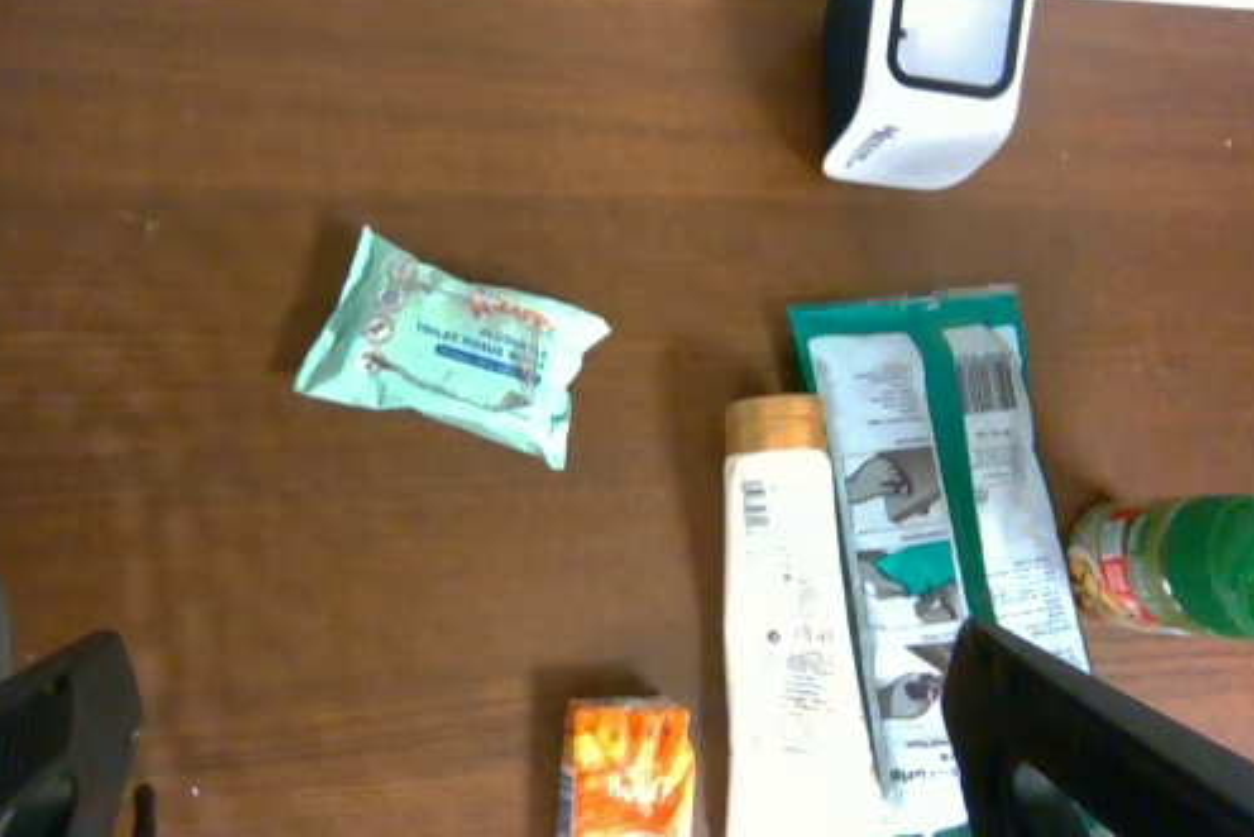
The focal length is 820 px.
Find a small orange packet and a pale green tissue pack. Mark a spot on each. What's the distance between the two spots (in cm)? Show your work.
Small orange packet: at (630, 757), depth ≈ 35.8 cm
Pale green tissue pack: at (446, 347), depth ≈ 36.7 cm
Offset in the image plane ≈ 19.7 cm
Depth offset = 36.7 - 35.8 = 0.9 cm
Total distance = √(offset in the image plane² + depth offset²) = √(19.7² + 0.9²) = 19.7 cm
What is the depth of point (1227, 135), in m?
0.536
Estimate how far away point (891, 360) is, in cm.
42.9
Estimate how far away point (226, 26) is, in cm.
42.0
